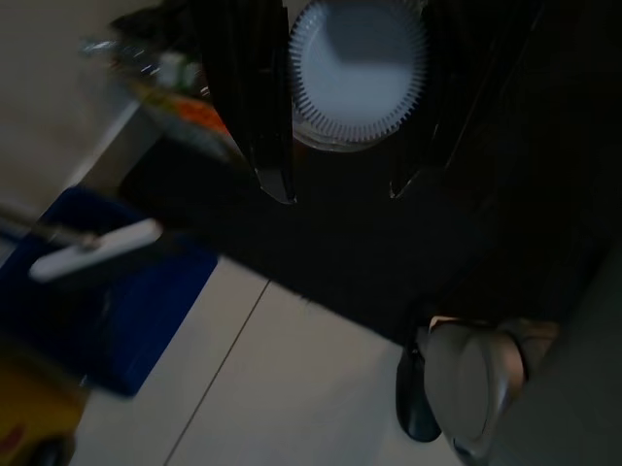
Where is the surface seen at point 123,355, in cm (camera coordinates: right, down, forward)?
(-30.0, 18.0, 61.4)

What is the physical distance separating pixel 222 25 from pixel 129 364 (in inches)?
25.69

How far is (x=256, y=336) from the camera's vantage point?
0.628 m

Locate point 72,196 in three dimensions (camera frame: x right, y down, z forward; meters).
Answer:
(-0.381, -0.075, 0.609)

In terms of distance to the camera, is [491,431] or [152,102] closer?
[491,431]

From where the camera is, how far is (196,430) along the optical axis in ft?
1.938

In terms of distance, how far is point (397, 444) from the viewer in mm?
552

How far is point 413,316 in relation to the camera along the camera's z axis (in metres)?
0.596

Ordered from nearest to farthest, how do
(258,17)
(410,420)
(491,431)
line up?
(258,17), (491,431), (410,420)

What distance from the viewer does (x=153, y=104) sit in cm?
66.1

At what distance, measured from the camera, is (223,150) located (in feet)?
2.284

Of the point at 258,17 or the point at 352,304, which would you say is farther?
the point at 352,304

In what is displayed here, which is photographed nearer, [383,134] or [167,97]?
[383,134]

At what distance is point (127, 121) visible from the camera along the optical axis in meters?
0.717

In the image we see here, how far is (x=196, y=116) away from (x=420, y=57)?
599mm

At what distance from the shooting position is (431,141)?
79 millimetres

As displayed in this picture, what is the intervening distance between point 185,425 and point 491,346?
0.522m

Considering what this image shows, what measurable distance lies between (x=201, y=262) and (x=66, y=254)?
0.692 ft

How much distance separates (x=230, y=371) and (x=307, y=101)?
1.966 feet

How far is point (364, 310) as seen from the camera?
0.606 meters

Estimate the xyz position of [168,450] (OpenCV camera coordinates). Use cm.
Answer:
(-21.9, 31.8, 58.7)

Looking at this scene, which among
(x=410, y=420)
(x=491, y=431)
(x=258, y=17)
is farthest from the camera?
(x=410, y=420)

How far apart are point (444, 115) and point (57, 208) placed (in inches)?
26.98
